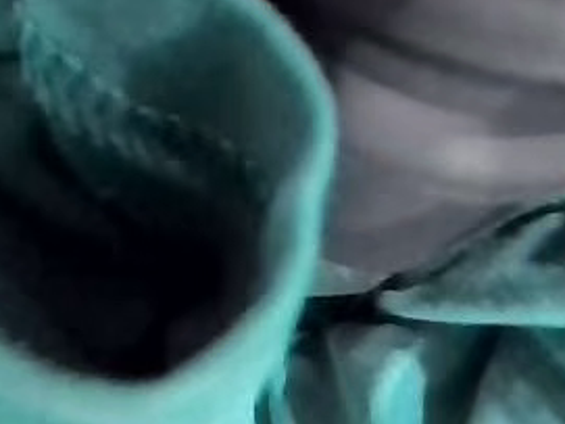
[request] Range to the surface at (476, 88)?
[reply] Depth: 72 mm.
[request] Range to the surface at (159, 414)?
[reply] Depth: 68 mm.
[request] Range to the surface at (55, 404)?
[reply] Depth: 66 mm.
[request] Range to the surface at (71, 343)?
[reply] Depth: 79 mm.
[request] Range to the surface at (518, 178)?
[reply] Depth: 79 mm.
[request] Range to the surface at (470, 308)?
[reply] Depth: 87 mm.
